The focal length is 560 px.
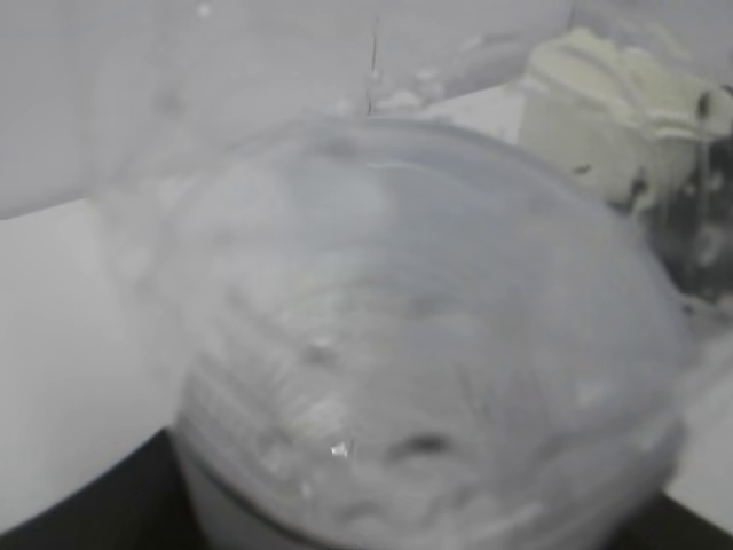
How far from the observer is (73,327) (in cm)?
27.6

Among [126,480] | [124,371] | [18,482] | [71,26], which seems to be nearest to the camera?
[126,480]

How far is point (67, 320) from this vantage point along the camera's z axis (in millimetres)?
280

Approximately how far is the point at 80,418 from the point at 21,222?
16.7 centimetres

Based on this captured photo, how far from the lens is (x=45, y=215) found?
1.153 feet

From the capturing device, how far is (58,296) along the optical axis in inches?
11.57

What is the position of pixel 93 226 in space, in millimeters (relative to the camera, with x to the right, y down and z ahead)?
(-166, -18, 345)

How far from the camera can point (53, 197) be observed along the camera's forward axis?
1.182ft

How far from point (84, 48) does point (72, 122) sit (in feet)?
0.146

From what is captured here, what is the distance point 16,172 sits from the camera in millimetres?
337

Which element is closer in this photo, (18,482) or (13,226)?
(18,482)

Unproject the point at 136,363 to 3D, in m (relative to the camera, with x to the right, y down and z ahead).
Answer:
(-0.105, 0.049, 0.260)

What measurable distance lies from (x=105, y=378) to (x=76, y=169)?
0.168m

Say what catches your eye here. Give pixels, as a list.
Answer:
- bottle [423,344]

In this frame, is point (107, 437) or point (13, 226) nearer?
point (107, 437)

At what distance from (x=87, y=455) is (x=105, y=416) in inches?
0.74

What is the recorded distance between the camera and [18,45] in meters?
0.305

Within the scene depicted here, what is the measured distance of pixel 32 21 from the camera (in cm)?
30.3
